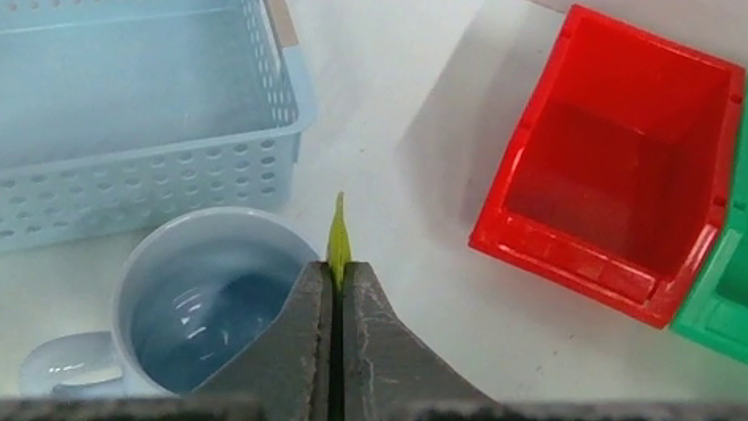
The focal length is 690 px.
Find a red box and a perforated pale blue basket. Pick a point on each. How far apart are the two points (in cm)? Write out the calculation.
Red box: at (601, 218), depth ≈ 45.3 cm
Perforated pale blue basket: at (53, 92), depth ≈ 46.9 cm
Gap across the image ≈ 38.1 cm
Depth gap = 46.9 − 45.3 = 1.6 cm
Total distance = √(gap across the image² + depth gap²) = √(38.1² + 1.6²) = 38.1 cm
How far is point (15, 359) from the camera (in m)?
0.36
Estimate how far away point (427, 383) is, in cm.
8.3
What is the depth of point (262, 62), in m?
0.47
